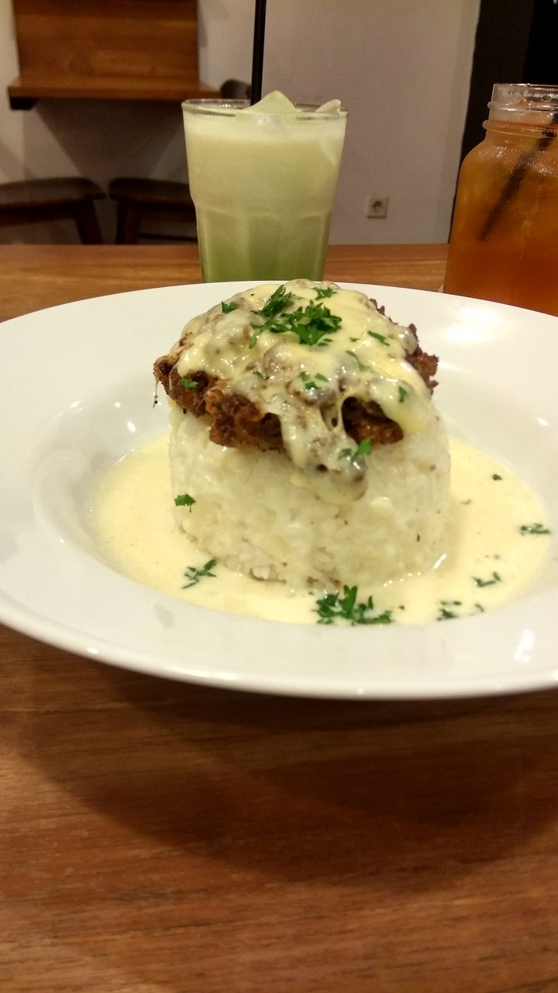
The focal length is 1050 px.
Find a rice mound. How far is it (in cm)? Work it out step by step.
Pixel: (311, 524)
Edges: (173, 492), (446, 521)
Apparent size = √((446 - 173)² + (521 - 492)²) = 275 px
Physical size ≈ 9.9 cm
Depth = focal length × physical size / apparent size = 1050 × 9.9 / 275 = 37.8 cm
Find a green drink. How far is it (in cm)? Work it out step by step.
Pixel: (262, 185)
Edges: (262, 278), (266, 98)
Apparent size = √((266 - 262)² + (278 - 98)²) = 180 px
Physical size ≈ 9.2 cm
Depth = focal length × physical size / apparent size = 1050 × 9.2 / 180 = 53.7 cm
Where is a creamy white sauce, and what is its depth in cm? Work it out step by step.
Pixel: (410, 598)
Edges: (101, 538), (545, 554)
Apparent size = √((545 - 101)² + (554 - 538)²) = 444 px
Physical size ≈ 16.5 cm
Depth = focal length × physical size / apparent size = 1050 × 16.5 / 444 = 39.0 cm
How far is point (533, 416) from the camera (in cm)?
43.8
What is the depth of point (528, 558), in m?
0.39
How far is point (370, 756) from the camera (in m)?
0.31
